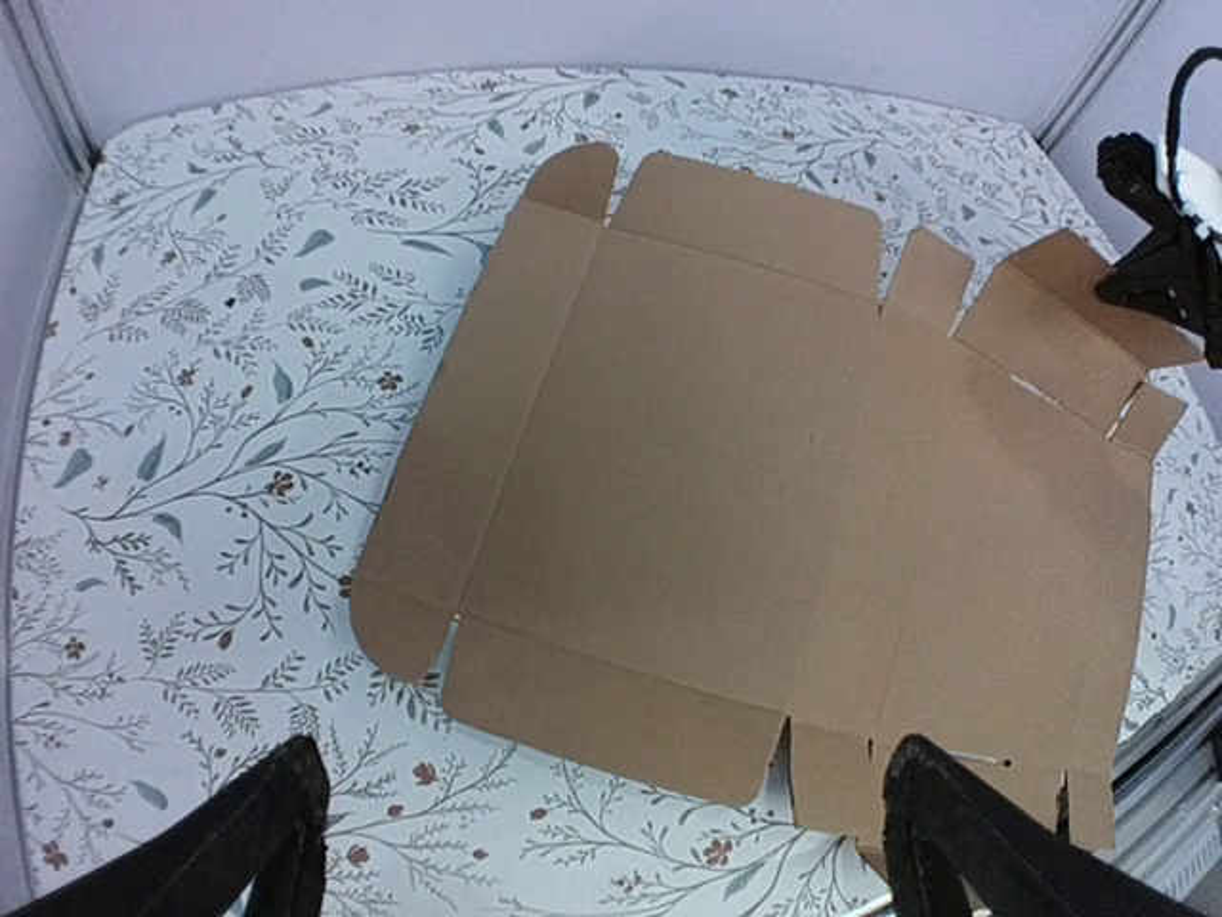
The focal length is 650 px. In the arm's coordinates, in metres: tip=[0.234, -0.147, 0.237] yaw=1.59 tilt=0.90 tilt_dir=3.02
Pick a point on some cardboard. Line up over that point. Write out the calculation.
Cardboard: pixel (715, 501)
Spot straight below the gripper: (522, 754)
Error right in the image ≈ 0.095 m
Error up in the image ≈ 0.131 m
Image right, in the arm's axes = (cos(yaw), sin(yaw)) = (cos(1.59), sin(1.59)) = (-0.019, 1.000)
Image up, in the arm's axes = (-sin(yaw), cos(yaw)) = (-1.000, -0.019)
Move = error right × image right + error up × image up = 0.095 × (-0.019, 1.000) + 0.131 × (-1.000, -0.019) = (-0.133, 0.093) m
Goal = tip + move = (0.234, -0.147) + (-0.133, 0.093) = (0.101, -0.054) m
Length of the move = √((-0.133)² + 0.093²) = 0.162 m
Lined up to begin with (within 0.02 m)? 0.162 ≥ 0.02, so no
